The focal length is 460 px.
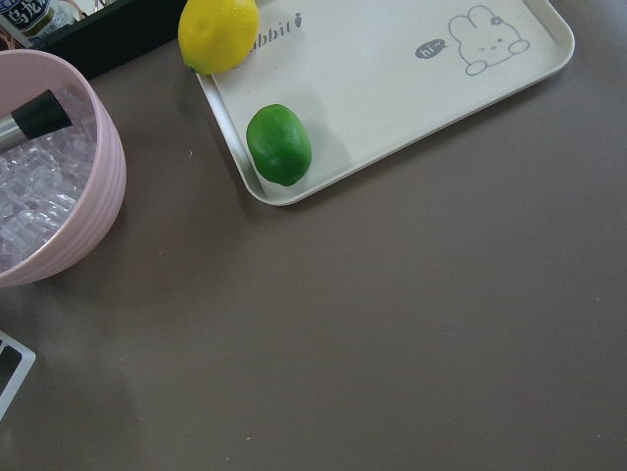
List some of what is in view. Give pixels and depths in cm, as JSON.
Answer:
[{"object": "pink ribbed bowl", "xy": [88, 207], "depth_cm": 32.9}]

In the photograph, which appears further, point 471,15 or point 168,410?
point 471,15

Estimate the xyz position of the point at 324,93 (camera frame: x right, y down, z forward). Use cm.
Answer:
(1.0, -13.2, 41.7)

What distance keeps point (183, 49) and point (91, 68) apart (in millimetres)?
120

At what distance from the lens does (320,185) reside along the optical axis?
0.385 metres

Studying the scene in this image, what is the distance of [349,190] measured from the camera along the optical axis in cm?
39.0

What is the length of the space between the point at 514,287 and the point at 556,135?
133 mm

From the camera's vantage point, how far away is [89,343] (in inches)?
15.44

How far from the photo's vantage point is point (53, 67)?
361mm

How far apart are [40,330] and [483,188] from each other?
40.1 cm

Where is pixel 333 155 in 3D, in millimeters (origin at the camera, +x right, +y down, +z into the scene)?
(17, -72, 398)

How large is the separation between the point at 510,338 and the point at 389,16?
306mm

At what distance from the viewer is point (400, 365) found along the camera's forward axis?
34.6 cm

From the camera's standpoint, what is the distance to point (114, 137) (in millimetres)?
359

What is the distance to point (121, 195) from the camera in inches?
14.97

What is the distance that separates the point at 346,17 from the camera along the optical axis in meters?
0.436

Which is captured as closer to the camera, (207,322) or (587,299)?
(587,299)

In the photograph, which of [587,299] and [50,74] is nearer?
[587,299]
